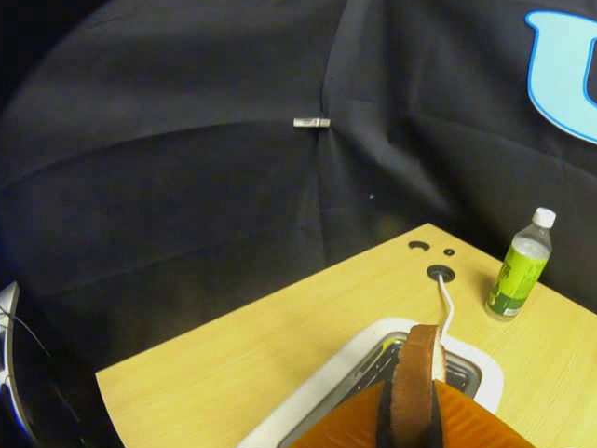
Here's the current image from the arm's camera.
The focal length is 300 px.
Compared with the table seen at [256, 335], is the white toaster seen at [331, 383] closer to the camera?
yes
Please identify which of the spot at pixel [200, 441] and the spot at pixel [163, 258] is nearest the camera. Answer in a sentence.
In the depth comparison of the spot at pixel [200, 441] and the spot at pixel [163, 258], the closer one is the spot at pixel [200, 441].
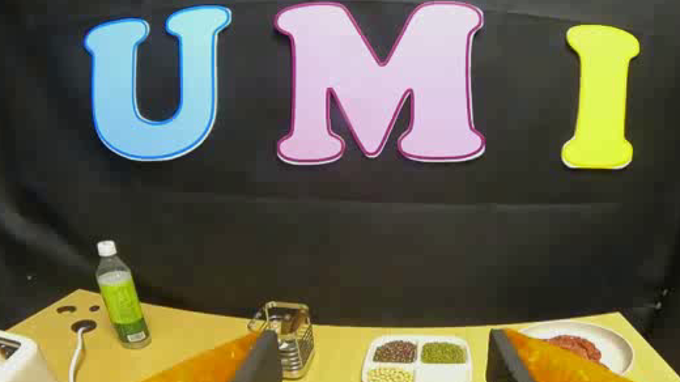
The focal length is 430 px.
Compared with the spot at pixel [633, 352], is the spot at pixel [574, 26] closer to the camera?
no
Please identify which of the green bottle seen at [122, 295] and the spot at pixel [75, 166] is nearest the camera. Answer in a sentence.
In the depth comparison of the green bottle seen at [122, 295] and the spot at pixel [75, 166], the closer one is the green bottle seen at [122, 295].
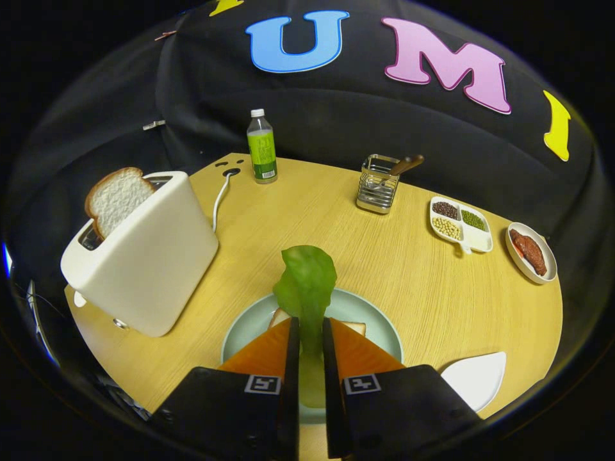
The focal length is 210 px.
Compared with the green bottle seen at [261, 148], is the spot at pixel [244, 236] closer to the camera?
yes
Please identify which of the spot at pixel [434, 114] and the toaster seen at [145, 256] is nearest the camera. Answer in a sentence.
In the depth comparison of the spot at pixel [434, 114] and the toaster seen at [145, 256], the closer one is the toaster seen at [145, 256].
